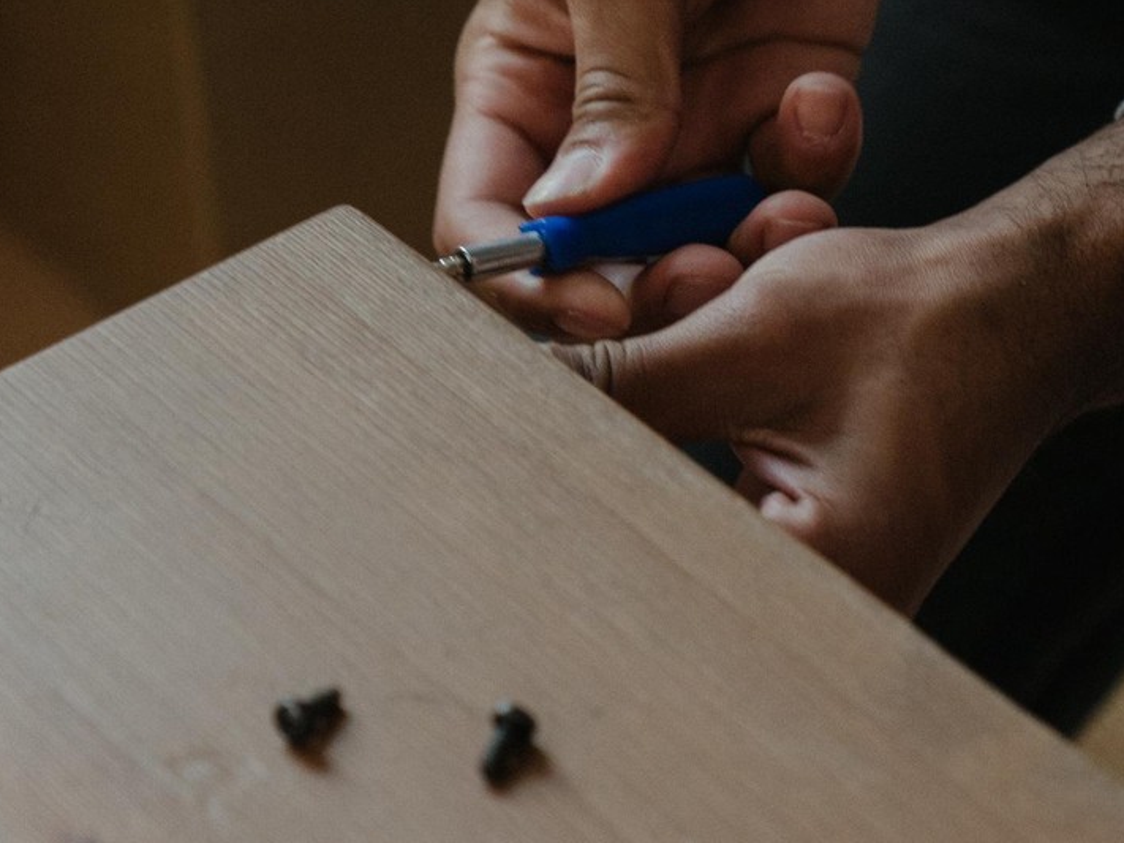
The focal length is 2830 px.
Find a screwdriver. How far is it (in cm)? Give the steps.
Pixel: (615, 230)
Edges: (441, 268), (764, 196)
Size in pixels = √((764 - 441)² + (268 - 196)²) = 331 px
True size ≈ 9.0 cm
Depth = focal length × true size / size in pixels = 2830 × 9.0 / 331 = 76.9 cm
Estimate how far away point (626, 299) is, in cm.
76.6
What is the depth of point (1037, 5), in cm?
93.1
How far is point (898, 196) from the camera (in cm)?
90.4
